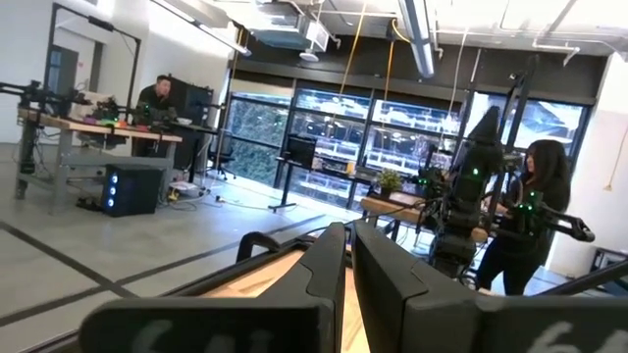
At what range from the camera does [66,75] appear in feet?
11.191

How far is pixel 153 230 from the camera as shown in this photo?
2954 mm

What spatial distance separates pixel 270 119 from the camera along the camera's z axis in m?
5.348

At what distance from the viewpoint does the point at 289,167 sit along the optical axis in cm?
500.5

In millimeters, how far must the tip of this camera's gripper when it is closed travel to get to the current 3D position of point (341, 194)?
4807

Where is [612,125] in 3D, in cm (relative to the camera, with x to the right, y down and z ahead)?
(364.8, -67.7, 388.0)

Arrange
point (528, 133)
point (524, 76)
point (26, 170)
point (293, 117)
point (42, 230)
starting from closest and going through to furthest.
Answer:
point (524, 76) < point (42, 230) < point (26, 170) < point (528, 133) < point (293, 117)

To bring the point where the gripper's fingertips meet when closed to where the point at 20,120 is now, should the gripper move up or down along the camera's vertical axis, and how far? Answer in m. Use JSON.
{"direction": "up", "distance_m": 0.594}

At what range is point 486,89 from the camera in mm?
4448

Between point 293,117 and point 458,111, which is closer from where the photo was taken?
point 458,111

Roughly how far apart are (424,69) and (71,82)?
434.1 cm

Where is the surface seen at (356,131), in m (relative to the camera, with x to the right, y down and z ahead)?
(0.614, -0.746, 4.953)

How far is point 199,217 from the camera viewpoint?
3.656 meters

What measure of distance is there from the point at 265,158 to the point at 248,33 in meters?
2.177

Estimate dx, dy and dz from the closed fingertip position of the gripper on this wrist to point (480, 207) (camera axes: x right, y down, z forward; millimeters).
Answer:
(346, 41, 580)

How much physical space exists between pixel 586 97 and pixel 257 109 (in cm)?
473.0

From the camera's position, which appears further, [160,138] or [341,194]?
[341,194]

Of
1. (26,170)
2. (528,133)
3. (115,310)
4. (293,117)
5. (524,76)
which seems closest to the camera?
(115,310)

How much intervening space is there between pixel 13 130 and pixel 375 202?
428.7 centimetres

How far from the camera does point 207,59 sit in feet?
15.995

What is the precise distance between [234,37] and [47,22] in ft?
8.006

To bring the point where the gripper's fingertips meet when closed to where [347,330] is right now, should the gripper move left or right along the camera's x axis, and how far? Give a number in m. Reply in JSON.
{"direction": "right", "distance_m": 0.039}

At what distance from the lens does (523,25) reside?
3.897m

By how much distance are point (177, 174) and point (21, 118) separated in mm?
1783

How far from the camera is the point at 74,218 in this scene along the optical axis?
284.3cm

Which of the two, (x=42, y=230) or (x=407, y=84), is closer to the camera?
(x=42, y=230)

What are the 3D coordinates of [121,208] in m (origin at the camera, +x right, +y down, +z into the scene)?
(-1.932, 0.282, 3.106)
